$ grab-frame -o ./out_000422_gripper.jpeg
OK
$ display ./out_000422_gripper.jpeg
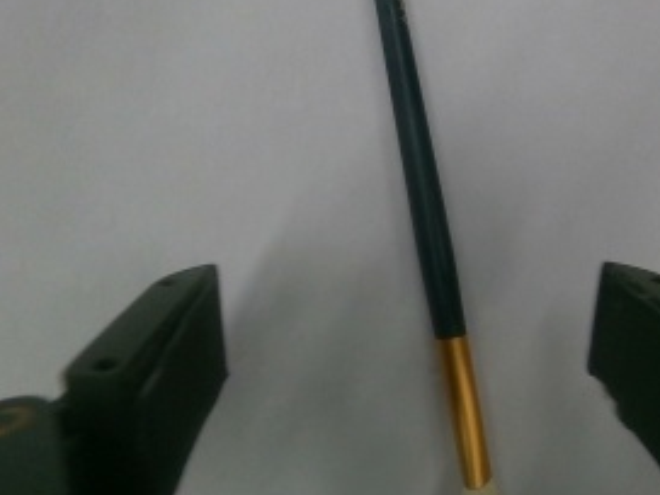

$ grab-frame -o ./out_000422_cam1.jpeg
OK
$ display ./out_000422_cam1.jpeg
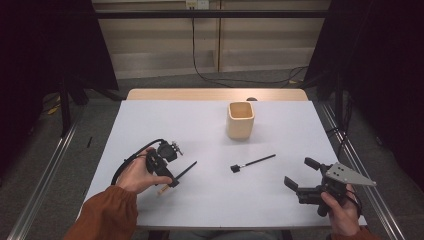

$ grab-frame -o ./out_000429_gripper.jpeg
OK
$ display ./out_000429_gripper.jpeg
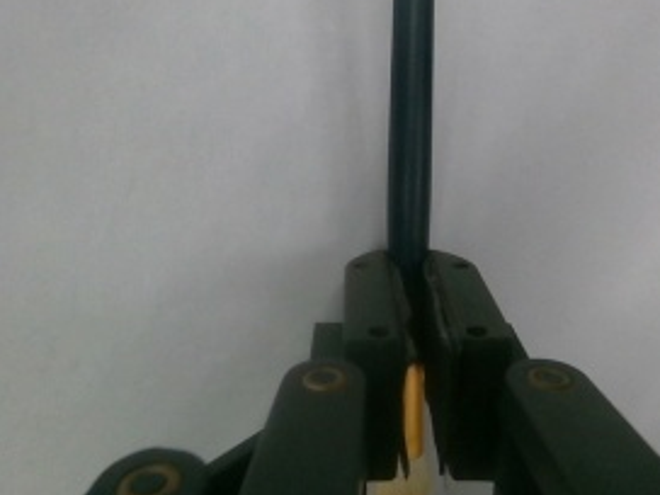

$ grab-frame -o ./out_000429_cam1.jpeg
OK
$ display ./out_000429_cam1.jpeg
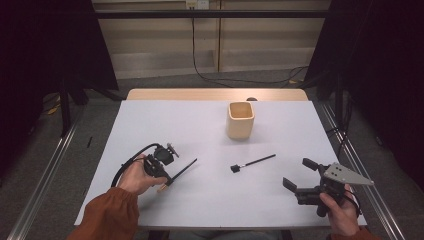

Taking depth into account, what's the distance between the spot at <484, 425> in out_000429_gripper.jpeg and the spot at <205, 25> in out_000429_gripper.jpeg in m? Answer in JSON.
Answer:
{"value_m": 0.090}
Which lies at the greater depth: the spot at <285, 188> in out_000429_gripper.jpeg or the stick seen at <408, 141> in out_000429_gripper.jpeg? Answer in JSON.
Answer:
{"value": "spot at <285, 188> in out_000429_gripper.jpeg"}
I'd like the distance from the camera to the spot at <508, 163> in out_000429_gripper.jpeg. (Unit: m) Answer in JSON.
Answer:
{"value_m": 0.113}
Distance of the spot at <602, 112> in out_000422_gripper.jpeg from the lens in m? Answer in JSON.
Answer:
{"value_m": 0.124}
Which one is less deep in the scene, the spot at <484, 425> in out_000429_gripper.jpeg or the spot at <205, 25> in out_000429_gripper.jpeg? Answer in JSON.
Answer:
{"value": "spot at <484, 425> in out_000429_gripper.jpeg"}
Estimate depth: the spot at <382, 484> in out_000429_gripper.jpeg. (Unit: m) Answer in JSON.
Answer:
{"value_m": 0.095}
